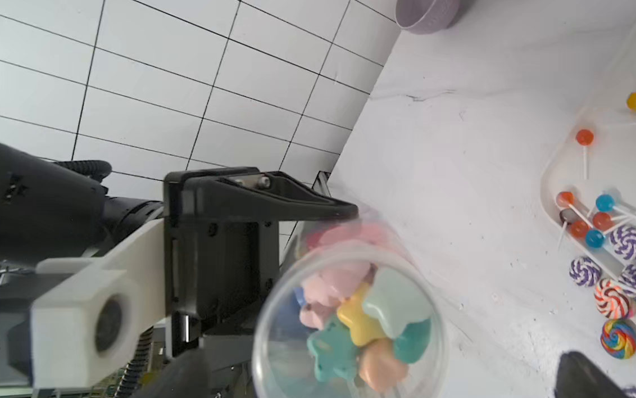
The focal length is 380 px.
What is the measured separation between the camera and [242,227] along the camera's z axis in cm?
24.7

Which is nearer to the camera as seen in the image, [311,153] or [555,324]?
[555,324]

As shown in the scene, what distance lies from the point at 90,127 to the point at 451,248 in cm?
59.8

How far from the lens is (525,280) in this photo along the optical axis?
355 millimetres

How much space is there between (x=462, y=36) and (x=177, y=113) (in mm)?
488

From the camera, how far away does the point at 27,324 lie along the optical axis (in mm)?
156

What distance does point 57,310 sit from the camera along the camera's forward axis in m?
0.153

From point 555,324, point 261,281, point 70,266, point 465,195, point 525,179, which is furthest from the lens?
point 465,195

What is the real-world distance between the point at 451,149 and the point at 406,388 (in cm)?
40.0

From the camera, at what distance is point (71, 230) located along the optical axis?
0.253m

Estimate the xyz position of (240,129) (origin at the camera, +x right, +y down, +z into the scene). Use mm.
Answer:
(-140, -125, 735)

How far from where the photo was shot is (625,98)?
28.3cm

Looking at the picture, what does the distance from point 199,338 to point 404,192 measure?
0.384 m

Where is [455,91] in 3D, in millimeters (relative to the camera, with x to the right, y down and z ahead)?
(191, -139, 489)

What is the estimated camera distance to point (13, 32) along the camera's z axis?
1.901 feet

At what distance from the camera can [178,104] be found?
26.87 inches

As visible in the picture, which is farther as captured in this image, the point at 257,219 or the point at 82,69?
the point at 82,69

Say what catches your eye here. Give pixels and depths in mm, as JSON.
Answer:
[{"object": "tray", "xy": [549, 189], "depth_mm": 340}]
